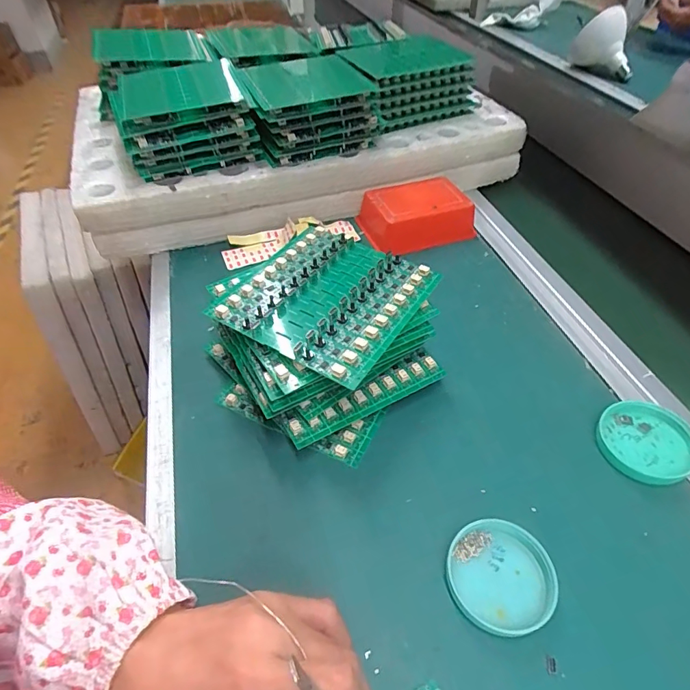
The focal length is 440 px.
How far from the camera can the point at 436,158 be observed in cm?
55.8

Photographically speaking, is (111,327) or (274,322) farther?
(111,327)

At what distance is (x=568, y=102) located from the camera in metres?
0.670

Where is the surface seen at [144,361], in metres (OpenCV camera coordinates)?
(-0.460, 0.037, 1.009)

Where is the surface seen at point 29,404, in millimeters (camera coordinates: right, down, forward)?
(-933, 177, 1306)

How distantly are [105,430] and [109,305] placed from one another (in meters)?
0.368

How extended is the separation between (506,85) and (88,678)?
92.4 cm

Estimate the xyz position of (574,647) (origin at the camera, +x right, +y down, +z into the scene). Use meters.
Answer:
(0.135, 0.178, 0.260)

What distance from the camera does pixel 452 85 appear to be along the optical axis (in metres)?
0.581

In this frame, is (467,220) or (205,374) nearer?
(205,374)

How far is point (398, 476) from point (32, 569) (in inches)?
9.02

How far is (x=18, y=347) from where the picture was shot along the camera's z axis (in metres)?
1.433

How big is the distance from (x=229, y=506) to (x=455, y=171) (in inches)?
19.44

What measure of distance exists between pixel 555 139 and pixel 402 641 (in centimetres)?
73.5

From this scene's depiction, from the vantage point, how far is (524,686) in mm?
247

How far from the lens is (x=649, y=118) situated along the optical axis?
2.015 feet

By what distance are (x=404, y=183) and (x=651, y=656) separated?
19.88 inches

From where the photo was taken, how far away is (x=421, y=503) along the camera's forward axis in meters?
0.317

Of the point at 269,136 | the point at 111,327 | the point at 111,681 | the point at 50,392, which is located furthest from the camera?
the point at 50,392

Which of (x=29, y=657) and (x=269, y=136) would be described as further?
(x=269, y=136)

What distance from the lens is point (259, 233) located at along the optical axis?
537mm

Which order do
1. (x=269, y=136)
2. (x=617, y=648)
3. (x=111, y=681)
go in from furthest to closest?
(x=269, y=136)
(x=617, y=648)
(x=111, y=681)

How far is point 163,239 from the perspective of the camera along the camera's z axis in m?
0.512
